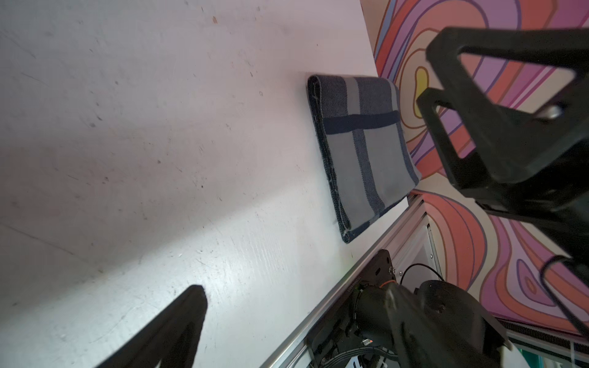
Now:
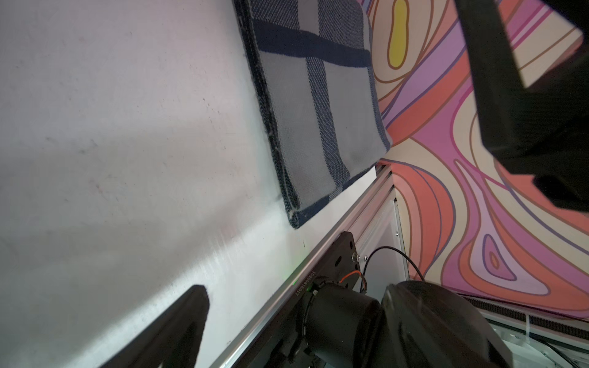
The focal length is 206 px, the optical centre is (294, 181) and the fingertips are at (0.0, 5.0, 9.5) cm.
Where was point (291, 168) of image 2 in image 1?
[344, 203]
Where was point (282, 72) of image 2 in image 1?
[339, 143]
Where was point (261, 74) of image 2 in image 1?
[326, 146]
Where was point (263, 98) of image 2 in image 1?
[326, 159]
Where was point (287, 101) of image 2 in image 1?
[341, 161]
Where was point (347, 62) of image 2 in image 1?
[380, 124]
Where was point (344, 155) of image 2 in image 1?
[380, 191]
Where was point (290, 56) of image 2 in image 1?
[343, 132]
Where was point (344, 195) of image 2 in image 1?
[381, 221]
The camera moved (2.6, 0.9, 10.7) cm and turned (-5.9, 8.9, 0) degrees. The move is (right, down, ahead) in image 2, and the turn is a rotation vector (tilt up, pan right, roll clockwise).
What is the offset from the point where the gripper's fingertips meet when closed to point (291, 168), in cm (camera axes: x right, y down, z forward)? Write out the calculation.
Match in image 1: (344, 203)
Lens distortion: small
With the camera's turn undone = (344, 203) rotated by (5.9, -8.9, 0) degrees = (311, 181)
Disparity in x = 311 − 291 = 20 px
Pixels from centre = 311 − 294 = 17 px
Depth = (focal length × move right − pixels from centre × move ahead) / disparity = (206 × 2.6 − 17 × 10.7) / 20 = (535.6 − 181.9) / 20 = 353.7 / 20 = 17.7 cm
Right of the camera = (x − centre x) × depth / focal length = (291 − 294) × 17.7 / 206 = -0.3 cm
Down from the camera = (y − centre y) × depth / focal length = (168 − 181) × 17.7 / 206 = -1.1 cm
From the fingertips = (right, down, depth) − fingertips = (-0.3, -1.1, 17.7) − (0.0, 5.0, 9.5) = (-0.3, -6.1, 8.2) cm
If I closed now, would that point be between the fingertips? no
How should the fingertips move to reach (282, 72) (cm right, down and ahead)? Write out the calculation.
Match in image 1: (339, 143)
Lens distortion: small
With the camera's turn undone = (339, 143) rotated by (5.9, -8.9, 0) degrees = (307, 122)
Disparity in y = 122 − 72 = 50 px
Pixels from centre = 122 − 181 = -59 px
Depth = (focal length × move down − pixels from centre × move ahead) / disparity = (206 × 0.9 − (-59) × 10.7) / 50 = (185.4 − (-631.3)) / 50 = 816.7 / 50 = 16.3 cm
Right of the camera ≈ -0.9 cm
Down from the camera ≈ -8.1 cm
From the fingertips = (right, down, depth) − fingertips = (-0.9, -8.1, 16.3) − (0.0, 5.0, 9.5) = (-0.9, -13.1, 6.8) cm
If I closed now, would that point be between the fingertips? no
